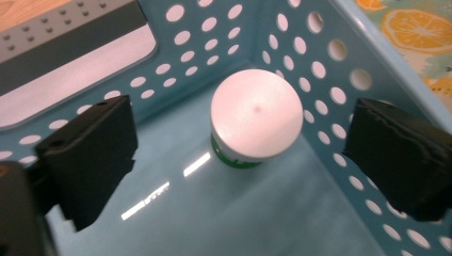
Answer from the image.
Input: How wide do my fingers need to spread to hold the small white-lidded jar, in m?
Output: 0.040
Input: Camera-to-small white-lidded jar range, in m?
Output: 0.100
